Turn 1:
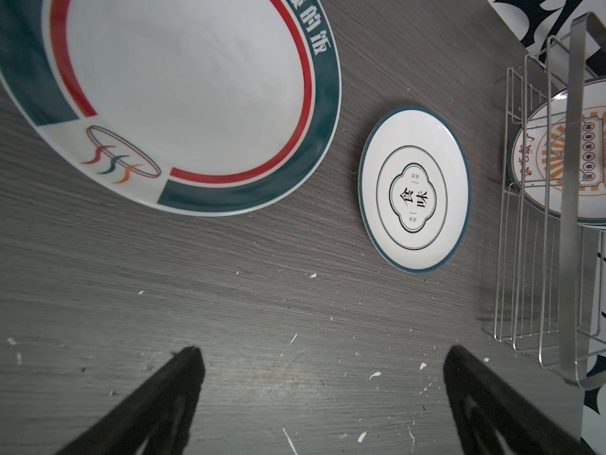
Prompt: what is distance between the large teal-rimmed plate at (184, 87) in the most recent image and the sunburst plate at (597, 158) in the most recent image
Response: 47.1 cm

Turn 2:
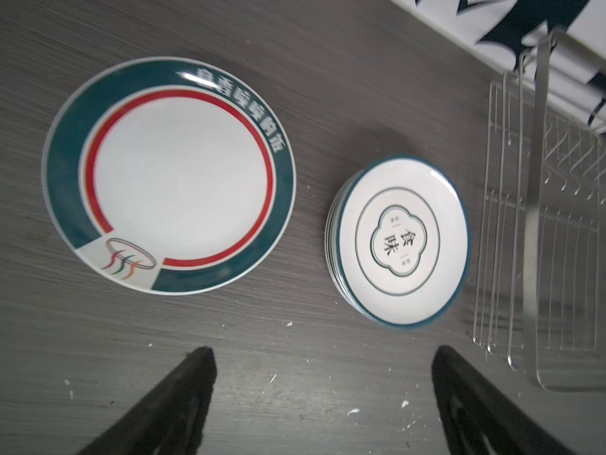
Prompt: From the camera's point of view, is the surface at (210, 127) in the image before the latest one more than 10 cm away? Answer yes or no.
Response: yes

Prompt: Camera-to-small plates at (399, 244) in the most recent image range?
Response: 30.7 cm

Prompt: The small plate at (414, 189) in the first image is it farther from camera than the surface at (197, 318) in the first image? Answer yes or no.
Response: yes

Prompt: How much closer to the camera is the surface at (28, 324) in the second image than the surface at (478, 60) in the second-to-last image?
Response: 10.6 cm

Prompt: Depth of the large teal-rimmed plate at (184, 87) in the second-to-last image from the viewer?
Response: 18.7 cm

